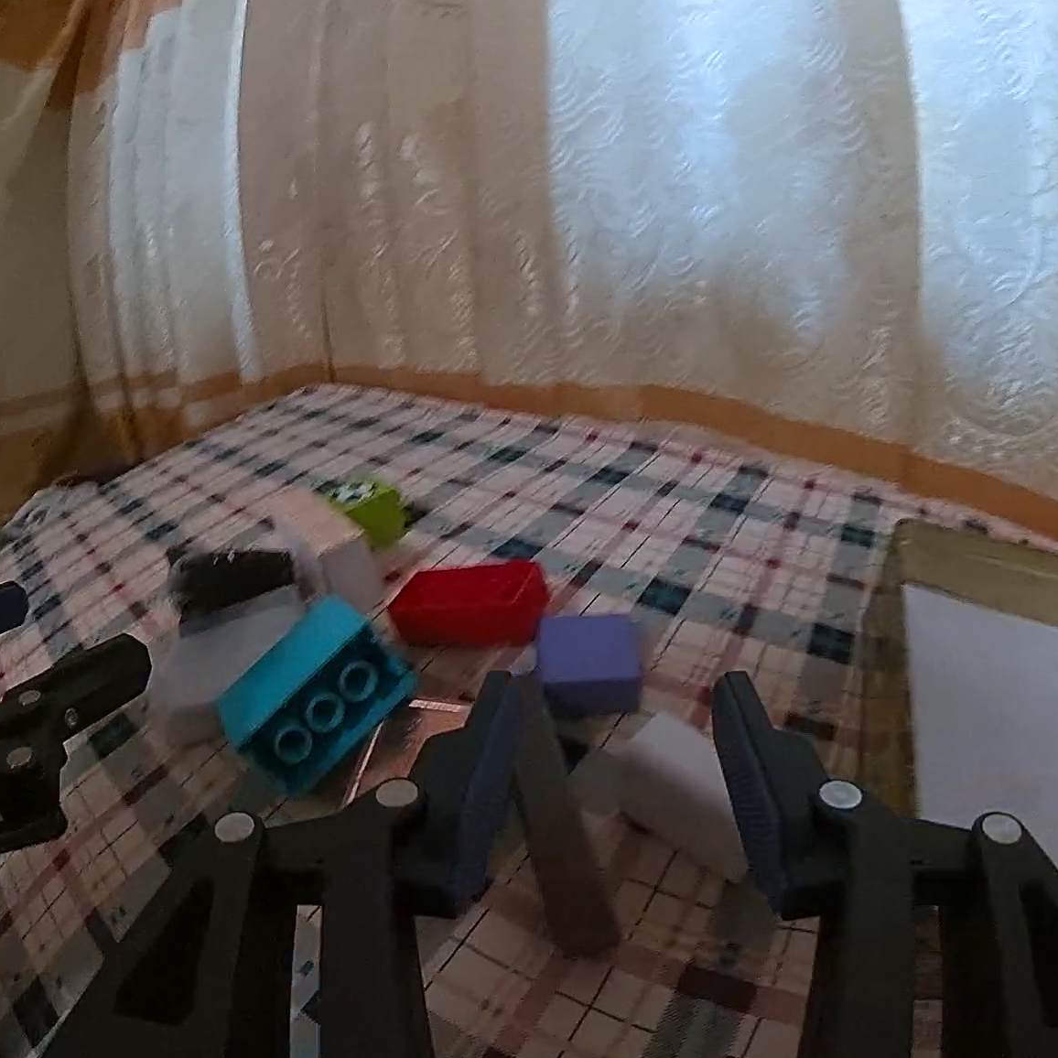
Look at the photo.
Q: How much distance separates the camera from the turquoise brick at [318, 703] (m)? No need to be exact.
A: 0.16 m
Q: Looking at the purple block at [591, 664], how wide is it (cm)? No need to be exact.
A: 4 cm
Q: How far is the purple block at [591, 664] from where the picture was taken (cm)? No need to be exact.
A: 20 cm
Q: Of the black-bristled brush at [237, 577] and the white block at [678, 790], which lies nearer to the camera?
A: The white block
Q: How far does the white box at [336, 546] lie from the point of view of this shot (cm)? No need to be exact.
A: 23 cm
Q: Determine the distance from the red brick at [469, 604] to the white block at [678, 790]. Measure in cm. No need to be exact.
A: 11 cm
